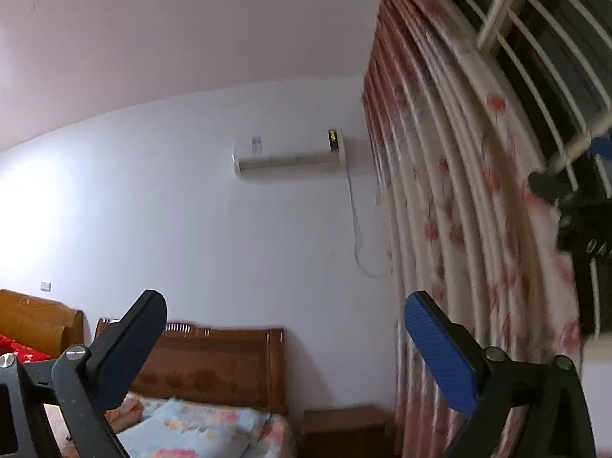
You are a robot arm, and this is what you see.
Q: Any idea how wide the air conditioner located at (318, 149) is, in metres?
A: 0.249 metres
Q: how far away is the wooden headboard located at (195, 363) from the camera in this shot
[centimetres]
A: 165.9 centimetres
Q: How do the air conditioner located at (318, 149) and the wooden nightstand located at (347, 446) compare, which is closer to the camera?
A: the wooden nightstand
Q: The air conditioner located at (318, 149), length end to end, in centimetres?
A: 82.6 centimetres
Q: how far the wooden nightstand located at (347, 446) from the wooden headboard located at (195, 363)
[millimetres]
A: 1099 millimetres
